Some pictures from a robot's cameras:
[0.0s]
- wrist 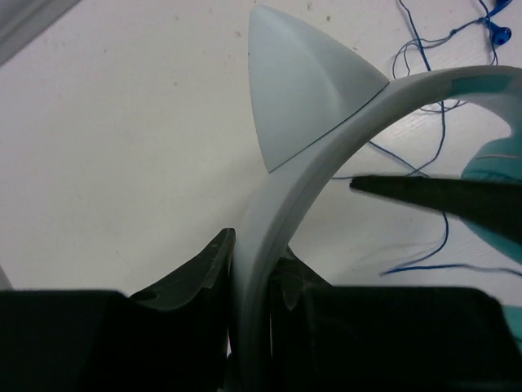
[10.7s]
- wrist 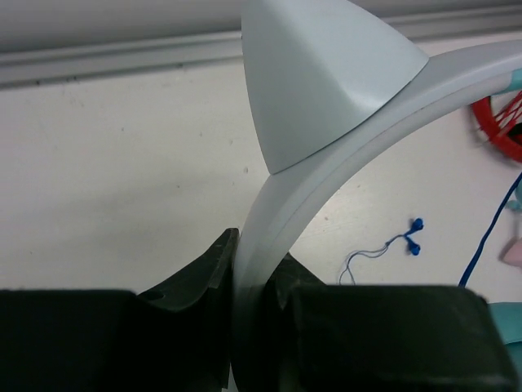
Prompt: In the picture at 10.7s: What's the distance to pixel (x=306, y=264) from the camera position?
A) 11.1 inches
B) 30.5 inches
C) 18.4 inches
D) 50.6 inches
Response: C

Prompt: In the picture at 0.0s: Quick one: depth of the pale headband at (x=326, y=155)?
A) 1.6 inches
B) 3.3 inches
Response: B

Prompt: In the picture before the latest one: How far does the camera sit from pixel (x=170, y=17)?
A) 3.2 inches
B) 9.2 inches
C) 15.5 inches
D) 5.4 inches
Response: C

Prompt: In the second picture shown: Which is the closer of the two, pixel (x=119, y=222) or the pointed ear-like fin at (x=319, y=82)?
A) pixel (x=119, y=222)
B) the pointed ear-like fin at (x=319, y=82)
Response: B

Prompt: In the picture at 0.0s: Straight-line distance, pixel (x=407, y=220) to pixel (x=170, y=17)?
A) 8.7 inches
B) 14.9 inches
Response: B

